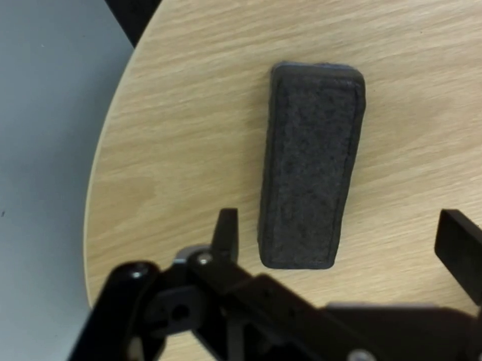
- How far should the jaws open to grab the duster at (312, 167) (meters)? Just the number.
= 0.052
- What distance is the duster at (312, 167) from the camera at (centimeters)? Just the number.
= 21.4
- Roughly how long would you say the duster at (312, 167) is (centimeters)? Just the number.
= 13.1
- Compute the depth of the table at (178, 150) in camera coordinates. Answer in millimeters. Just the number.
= 228
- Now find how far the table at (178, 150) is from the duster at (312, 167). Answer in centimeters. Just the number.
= 8.2
